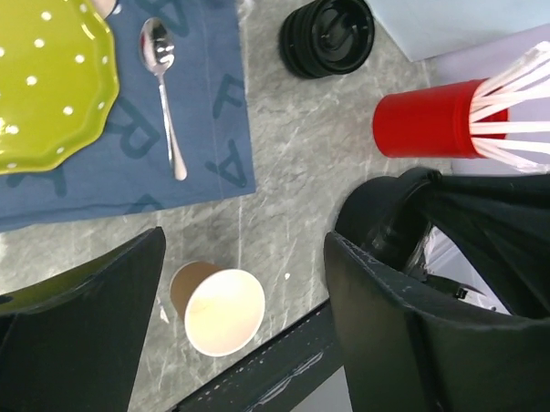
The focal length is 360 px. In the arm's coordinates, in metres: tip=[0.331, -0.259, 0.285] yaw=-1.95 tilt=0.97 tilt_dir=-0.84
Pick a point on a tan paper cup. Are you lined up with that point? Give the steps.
Tan paper cup: pixel (218, 302)
Where the gripper would land if lowered straight down: (114, 200)
Error right in the picture: about 0.113 m
Error up in the picture: about -0.123 m
Picture right, in the arm's axes = (cos(yaw), sin(yaw)) = (cos(-1.95), sin(-1.95)) = (-0.370, -0.929)
Picture up, in the arm's axes = (-sin(yaw), cos(yaw)) = (0.929, -0.370)
Move = error right * picture right + error up * picture up = 0.113 * (-0.370, -0.929) + (-0.123) * (0.929, -0.370) = (-0.156, -0.059) m
New position = tip + move = (0.331, -0.259) + (-0.156, -0.059) = (0.175, -0.318) m
Distance to move = sqrt((-0.156)^2 + (-0.059)^2) = 0.167 m
Lined up (within 0.02 m)? 0.167 >= 0.02, so no
